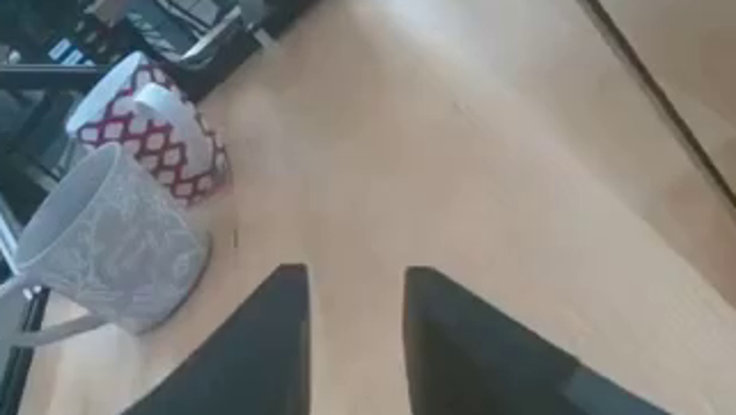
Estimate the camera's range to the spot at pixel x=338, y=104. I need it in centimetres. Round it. About 52 centimeters.
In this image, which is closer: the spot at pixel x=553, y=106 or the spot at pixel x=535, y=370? the spot at pixel x=535, y=370
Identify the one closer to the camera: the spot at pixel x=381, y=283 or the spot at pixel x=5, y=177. I'd say the spot at pixel x=381, y=283.
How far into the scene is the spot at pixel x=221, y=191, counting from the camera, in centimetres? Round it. Maybe 56 centimeters.
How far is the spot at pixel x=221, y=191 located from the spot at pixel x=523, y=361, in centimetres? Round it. Close to 50 centimeters.
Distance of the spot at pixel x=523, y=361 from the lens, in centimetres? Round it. It's about 8 centimeters away.
